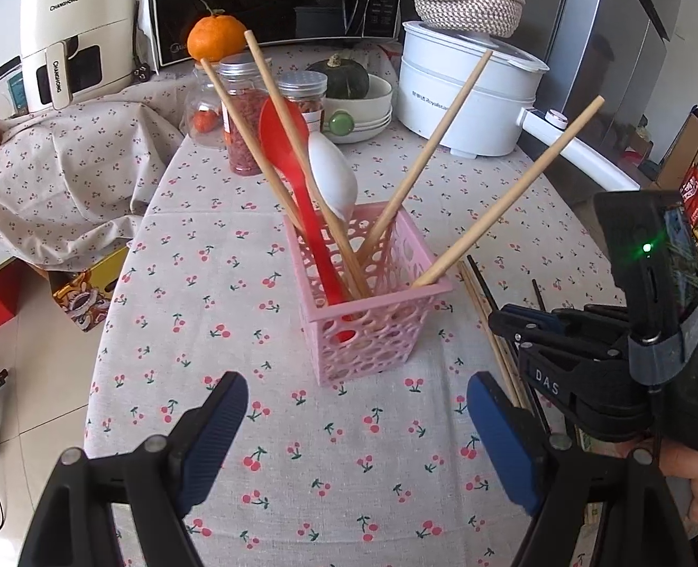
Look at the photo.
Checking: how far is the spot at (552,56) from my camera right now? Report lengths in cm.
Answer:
About 40.9 centimetres.
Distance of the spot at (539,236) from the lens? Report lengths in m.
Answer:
About 0.358 metres.
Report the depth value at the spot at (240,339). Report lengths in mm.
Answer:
About 245 millimetres.
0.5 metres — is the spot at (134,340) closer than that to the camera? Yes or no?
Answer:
Yes.
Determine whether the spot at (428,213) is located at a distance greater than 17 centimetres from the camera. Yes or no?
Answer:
Yes.
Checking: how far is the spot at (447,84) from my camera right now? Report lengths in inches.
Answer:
About 14.4 inches.
